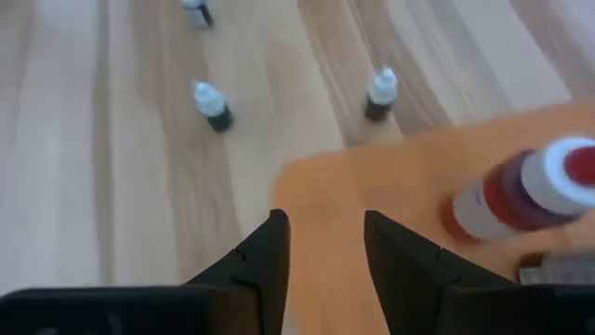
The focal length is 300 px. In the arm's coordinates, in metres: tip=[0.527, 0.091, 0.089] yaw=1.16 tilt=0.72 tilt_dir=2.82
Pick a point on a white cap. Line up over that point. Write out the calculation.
White cap: pixel (383, 87)
Going straight down, the gripper lands at: (325, 249)
Gap right in the picture ~ 0.040 m
Gap up in the picture ~ 0.097 m
Picture right, in the arm's axes = (cos(yaw), sin(yaw)) = (cos(1.16), sin(1.16)) = (0.399, 0.917)
Picture up, in the arm's axes = (-sin(yaw), cos(yaw)) = (-0.917, 0.399)
Move = gap right * picture right + gap up * picture up = 0.040 * (0.399, 0.917) + 0.097 * (-0.917, 0.399) = (-0.073, 0.075) m
Target = tip + move = (0.527, 0.091) + (-0.073, 0.075) = (0.454, 0.166) m
Distance to move = sqrt((-0.073)**2 + 0.075**2) = 0.105 m
Already lined up (within 0.02 m)? 0.105 >= 0.02, so no
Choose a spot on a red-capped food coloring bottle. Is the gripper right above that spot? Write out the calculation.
Red-capped food coloring bottle: pixel (534, 194)
Going straight down, the gripper lands at: (325, 249)
Gap right in the picture ~ 0.083 m
Gap up in the picture ~ 0.012 m
Picture right, in the arm's axes = (cos(yaw), sin(yaw)) = (cos(1.16), sin(1.16)) = (0.399, 0.917)
Picture up, in the arm's axes = (-sin(yaw), cos(yaw)) = (-0.917, 0.399)
Move = gap right * picture right + gap up * picture up = 0.083 * (0.399, 0.917) + 0.012 * (-0.917, 0.399) = (0.022, 0.081) m
Target = tip + move = (0.527, 0.091) + (0.022, 0.081) = (0.549, 0.172) m
Distance to move = sqrt(0.022**2 + 0.081**2) = 0.084 m
Lined up (within 0.02 m)? 0.084 >= 0.02, so no
